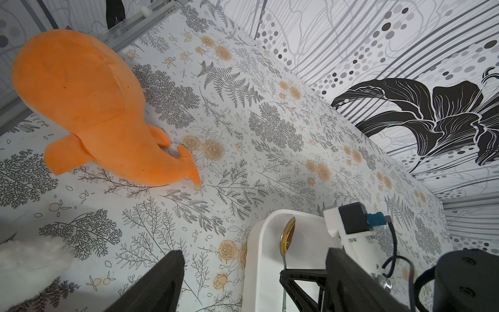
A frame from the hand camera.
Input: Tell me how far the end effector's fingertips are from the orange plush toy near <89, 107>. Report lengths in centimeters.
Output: 22.2
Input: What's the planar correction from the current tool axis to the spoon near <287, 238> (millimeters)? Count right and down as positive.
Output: (53, 137)
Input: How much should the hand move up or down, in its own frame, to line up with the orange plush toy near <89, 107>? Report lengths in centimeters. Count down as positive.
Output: -4.7
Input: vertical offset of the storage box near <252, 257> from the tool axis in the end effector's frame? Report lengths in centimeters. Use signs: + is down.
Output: 14.9
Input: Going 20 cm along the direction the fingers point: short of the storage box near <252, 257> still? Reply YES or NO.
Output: NO
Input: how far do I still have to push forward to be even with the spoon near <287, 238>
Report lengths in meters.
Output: 0.125
